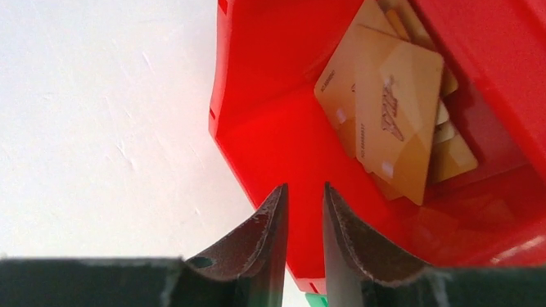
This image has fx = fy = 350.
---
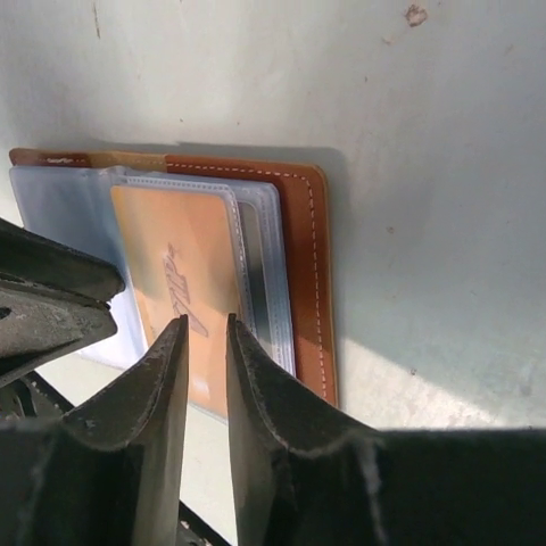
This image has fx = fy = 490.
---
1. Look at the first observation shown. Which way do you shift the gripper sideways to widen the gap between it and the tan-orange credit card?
left
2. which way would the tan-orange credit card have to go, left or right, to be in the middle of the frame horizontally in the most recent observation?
right
